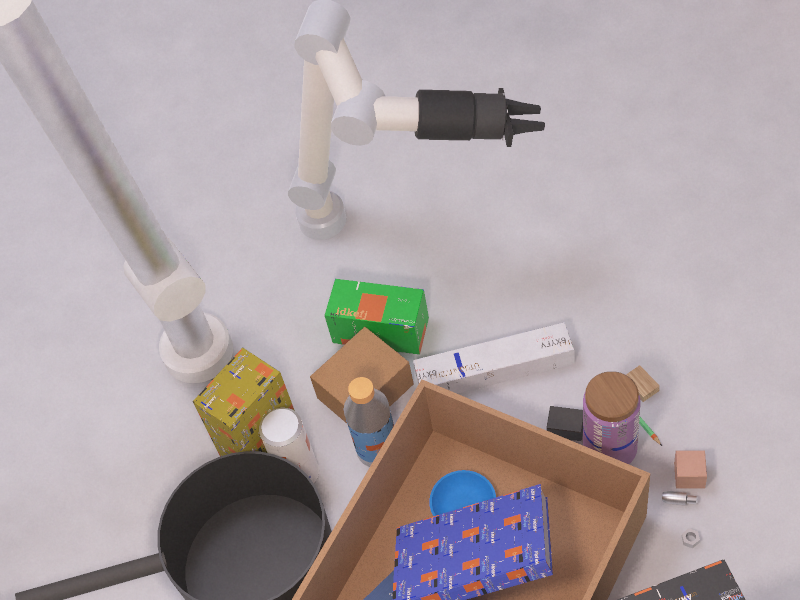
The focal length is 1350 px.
Prompt: What distance is pixel (515, 499) from the camera at, in metres? Tell me briefly.
Response: It's roughly 1.56 m from the lens.

Prompt: What distance is pixel (93, 506) from the camera at, in metres? Tell me briefly.
Response: It's roughly 1.75 m from the lens.

Prompt: What distance is pixel (278, 108) from the camera at, in metres? Tell me briefly.
Response: It's roughly 2.09 m from the lens.

Prompt: What distance is the can located at (288, 440) from the camera at, in metres? Tell me briefly.
Response: It's roughly 1.62 m from the lens.

